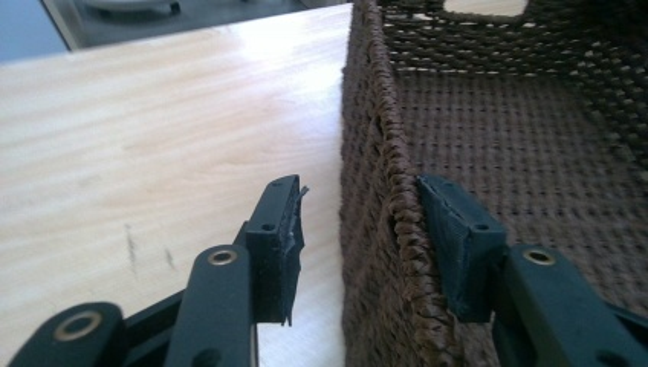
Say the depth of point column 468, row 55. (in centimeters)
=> about 33.5 cm
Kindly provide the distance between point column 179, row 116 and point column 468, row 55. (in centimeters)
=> about 29.0 cm
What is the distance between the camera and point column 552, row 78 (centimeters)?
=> about 34.4 cm
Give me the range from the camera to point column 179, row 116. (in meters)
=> about 0.304 m
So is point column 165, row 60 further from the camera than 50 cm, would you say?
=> no
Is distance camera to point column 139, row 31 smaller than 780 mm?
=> no
